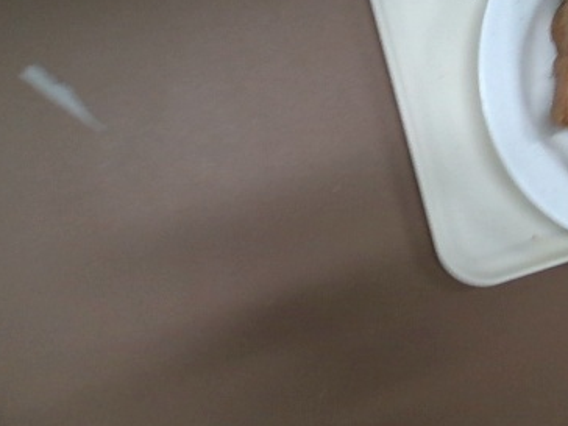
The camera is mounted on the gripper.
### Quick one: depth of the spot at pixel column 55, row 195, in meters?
0.381 m.

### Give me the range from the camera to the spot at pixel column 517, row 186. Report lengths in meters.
0.382 m.

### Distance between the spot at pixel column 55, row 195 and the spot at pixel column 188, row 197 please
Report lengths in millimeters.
78 mm.

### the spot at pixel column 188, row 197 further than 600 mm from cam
No.

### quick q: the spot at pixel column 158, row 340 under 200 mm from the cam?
No.

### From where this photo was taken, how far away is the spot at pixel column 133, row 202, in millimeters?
382 mm.

